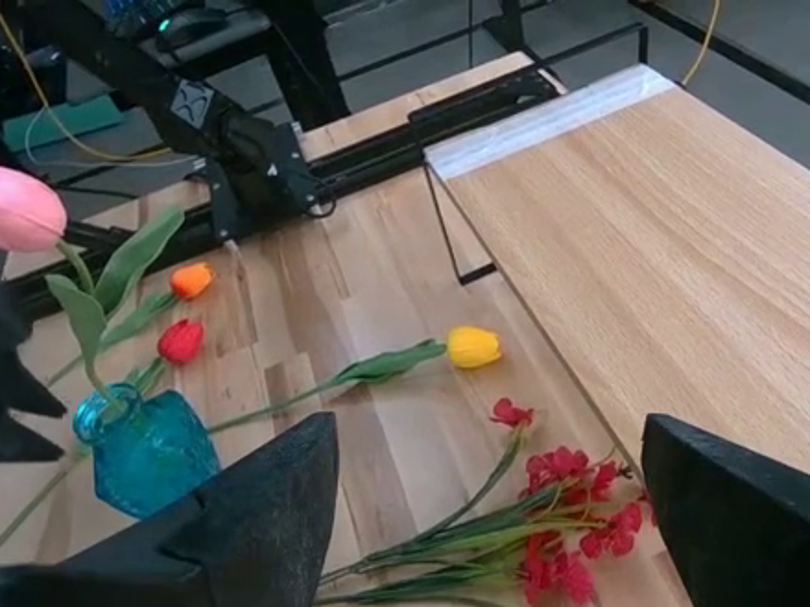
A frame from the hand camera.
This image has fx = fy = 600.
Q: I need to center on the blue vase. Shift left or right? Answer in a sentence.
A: In the photo, the blue vase is found to the left of the gripper.
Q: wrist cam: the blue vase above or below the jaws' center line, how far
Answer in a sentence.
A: Relative to where the jaws point in the wrist view, the blue vase is 15.6 cm down.
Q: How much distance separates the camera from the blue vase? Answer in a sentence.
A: The distance from the camera to the blue vase is 40.7 cm.
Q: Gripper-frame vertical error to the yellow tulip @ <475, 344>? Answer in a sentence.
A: In the tool frame, the vertical correction needed to align with the yellow tulip @ <475, 344> is 12.6 cm down.
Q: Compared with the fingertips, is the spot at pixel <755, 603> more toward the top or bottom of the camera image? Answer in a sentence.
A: The spot at pixel <755, 603> is nearer the bottom of the camera image than the fingertips.
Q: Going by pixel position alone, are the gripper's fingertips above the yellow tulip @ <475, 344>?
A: No.
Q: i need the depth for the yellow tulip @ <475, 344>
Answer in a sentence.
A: Measured from the camera, the yellow tulip @ <475, 344> is 49.4 cm away.
